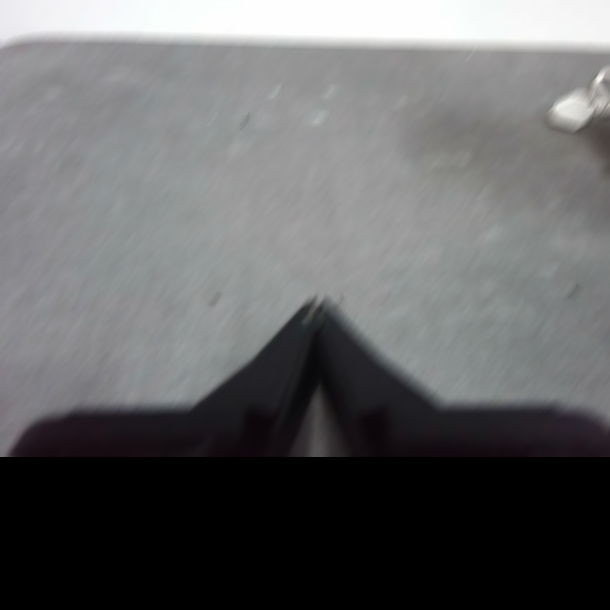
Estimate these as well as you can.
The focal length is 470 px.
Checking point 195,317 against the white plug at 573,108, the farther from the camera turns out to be the white plug at 573,108.
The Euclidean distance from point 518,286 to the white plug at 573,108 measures 27.4 centimeters.
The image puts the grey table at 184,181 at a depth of 36.8 centimeters.
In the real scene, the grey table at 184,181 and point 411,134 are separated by 21.9 centimeters, point to point.
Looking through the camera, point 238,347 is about 24.5 centimeters away.
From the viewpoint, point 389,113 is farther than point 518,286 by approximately 19.7 centimeters.
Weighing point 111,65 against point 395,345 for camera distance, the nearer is point 395,345.
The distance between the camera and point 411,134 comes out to 44.9 centimeters.
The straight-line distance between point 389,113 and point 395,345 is 30.0 centimeters.
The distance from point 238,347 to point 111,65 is 46.0 centimeters.
